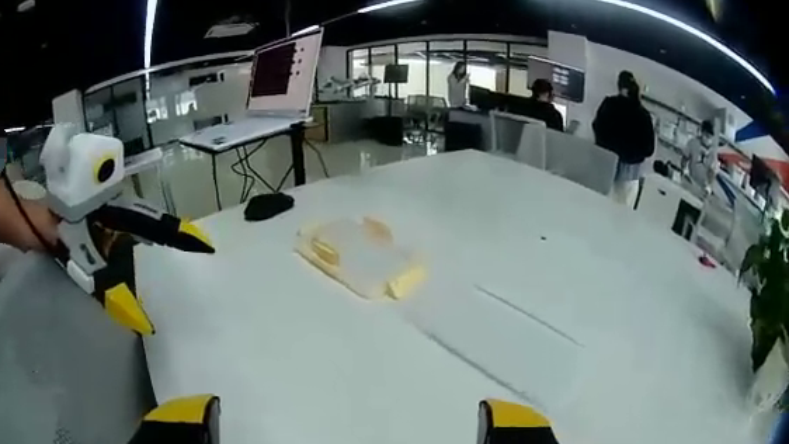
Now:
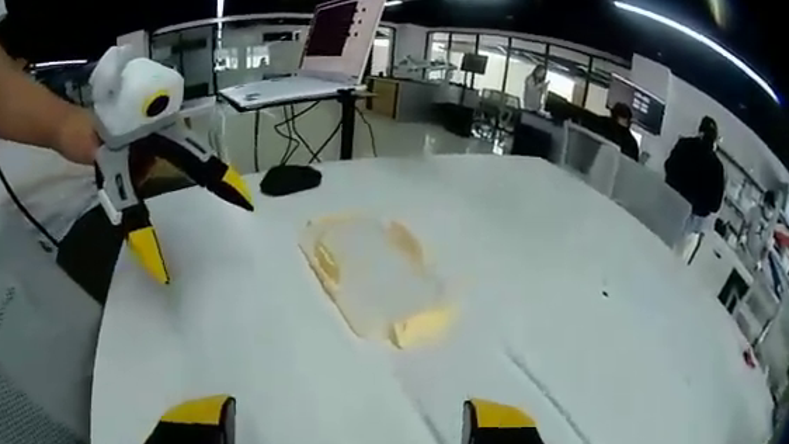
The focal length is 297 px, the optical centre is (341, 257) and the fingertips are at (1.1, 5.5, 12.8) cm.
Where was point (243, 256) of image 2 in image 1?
[243, 273]
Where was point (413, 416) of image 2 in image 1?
[422, 338]
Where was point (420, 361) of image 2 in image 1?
[415, 304]
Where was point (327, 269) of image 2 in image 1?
[327, 258]
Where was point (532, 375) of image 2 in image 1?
[501, 297]
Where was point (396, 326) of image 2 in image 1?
[391, 284]
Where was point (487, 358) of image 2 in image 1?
[463, 294]
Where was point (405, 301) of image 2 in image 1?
[390, 269]
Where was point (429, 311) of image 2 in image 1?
[410, 270]
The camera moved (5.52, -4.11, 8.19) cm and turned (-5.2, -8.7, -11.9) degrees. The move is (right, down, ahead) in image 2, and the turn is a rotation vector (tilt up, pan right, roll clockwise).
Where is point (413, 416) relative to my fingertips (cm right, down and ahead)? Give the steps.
Same point in image 1: (422, 338)
Lens distortion: too large to triangulate
Depth ≈ 18.7 cm
Right of the camera ≈ 5.2 cm
Down from the camera ≈ 11.4 cm
Offset = (right, down, depth) - fingertips = (5.2, 11.4, 18.7) - (1.1, 5.5, 12.8) = (4.1, 5.9, 5.9) cm
Between the fingers? no
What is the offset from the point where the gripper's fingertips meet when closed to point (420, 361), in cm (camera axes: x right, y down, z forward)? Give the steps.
Same point in image 1: (415, 304)
Lens distortion: too large to triangulate
Depth ≈ 22.4 cm
Right of the camera ≈ 6.4 cm
Down from the camera ≈ 8.4 cm
Offset = (right, down, depth) - fingertips = (6.4, 8.4, 22.4) - (1.1, 5.5, 12.8) = (5.3, 2.9, 9.6) cm
Between the fingers? no
